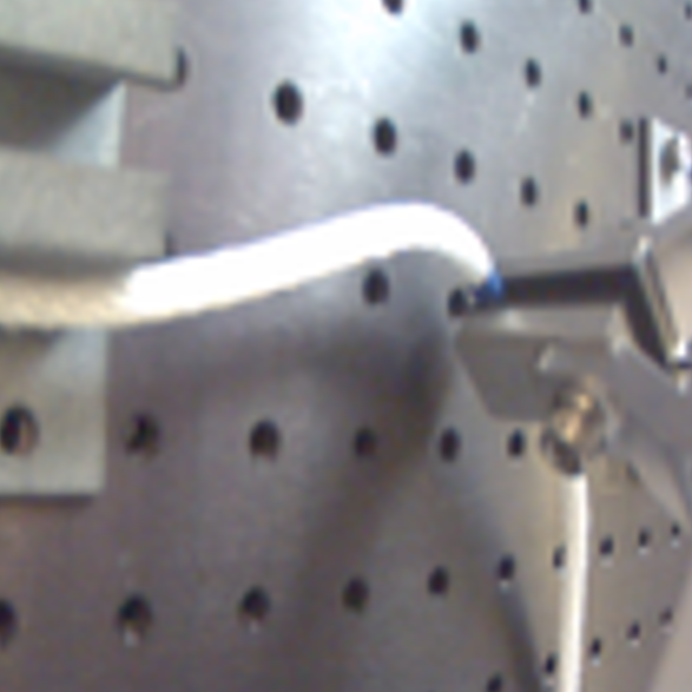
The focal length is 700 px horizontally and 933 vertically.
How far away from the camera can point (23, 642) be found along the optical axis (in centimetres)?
10.2

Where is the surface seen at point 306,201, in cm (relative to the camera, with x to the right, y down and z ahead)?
(-0.8, -2.1, 13.3)

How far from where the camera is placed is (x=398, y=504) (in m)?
0.15

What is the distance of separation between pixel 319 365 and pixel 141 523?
4.2cm

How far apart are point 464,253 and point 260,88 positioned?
48mm

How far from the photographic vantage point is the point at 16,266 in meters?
0.09

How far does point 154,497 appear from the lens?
0.381ft

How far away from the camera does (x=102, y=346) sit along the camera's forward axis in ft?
0.35

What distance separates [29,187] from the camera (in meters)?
0.08

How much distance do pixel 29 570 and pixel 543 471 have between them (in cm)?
13.1

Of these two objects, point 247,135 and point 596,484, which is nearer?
point 247,135

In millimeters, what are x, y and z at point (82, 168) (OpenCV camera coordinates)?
(-32, -16, 80)

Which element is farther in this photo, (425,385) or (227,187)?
(425,385)

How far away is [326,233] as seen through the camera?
121mm

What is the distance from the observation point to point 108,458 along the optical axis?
111 mm

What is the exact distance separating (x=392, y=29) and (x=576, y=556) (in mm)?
111

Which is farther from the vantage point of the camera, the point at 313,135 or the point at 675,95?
the point at 675,95

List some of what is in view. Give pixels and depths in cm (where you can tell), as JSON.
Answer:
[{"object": "cable", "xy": [280, 266]}, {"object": "grey fixture", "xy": [49, 220], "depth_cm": 7.8}]
